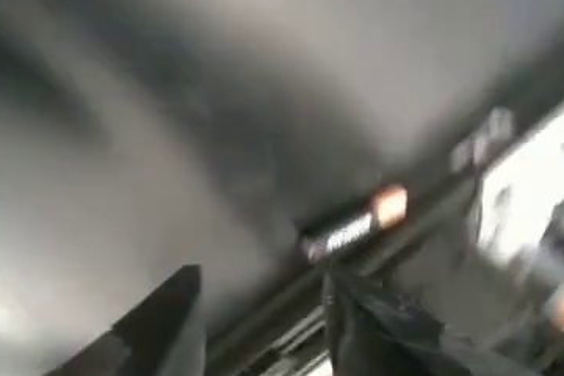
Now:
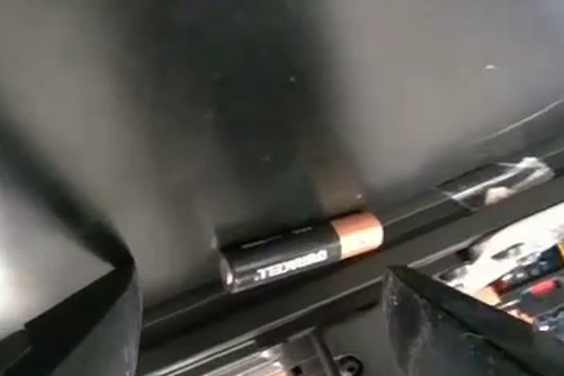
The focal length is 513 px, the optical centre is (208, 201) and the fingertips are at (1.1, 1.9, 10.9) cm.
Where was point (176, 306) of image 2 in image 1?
[279, 293]
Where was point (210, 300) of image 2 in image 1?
[304, 277]
